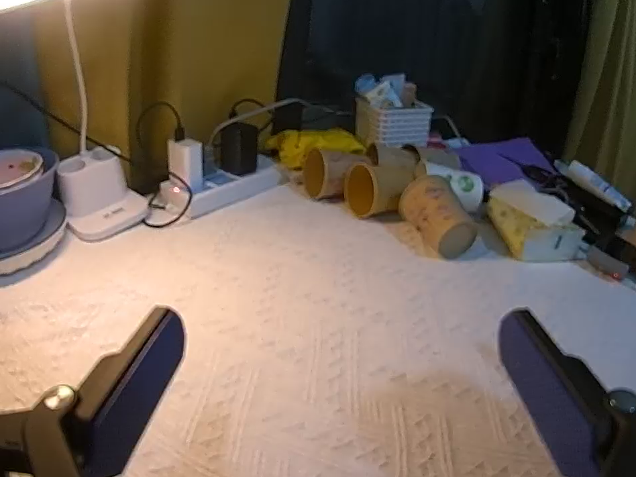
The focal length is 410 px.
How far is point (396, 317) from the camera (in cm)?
37.8
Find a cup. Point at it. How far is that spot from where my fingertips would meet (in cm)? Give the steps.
Where the fingertips would meet: at (337, 310), depth ≈ 13.1 cm
Cup: at (429, 206), depth ≈ 47.7 cm
Forward = object depth − fingertip depth = 47.7 − 13.1 = 34.6 cm
Right of the fingertips ≈ 10.7 cm
Down from the fingertips ≈ -3.1 cm
Distance = √(forward² + right² + down²) = √(34.6² + 10.7² + (-3.1)²) = 36.3 cm
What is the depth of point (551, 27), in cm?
120.9
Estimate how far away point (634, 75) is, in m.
1.05
